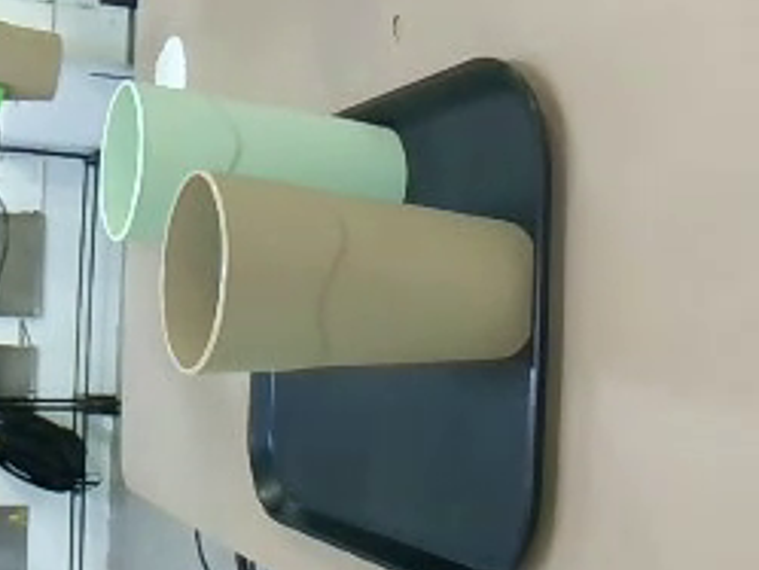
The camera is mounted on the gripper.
Question: Which one, the tan cup near 278,275 or the mint cup near 163,138, is not the leftmost of the two?
Answer: the tan cup

Question: If the tan cup near 278,275 tows the mint cup near 163,138 behind it, which way is the pair heading in the image, right or left?
Answer: right

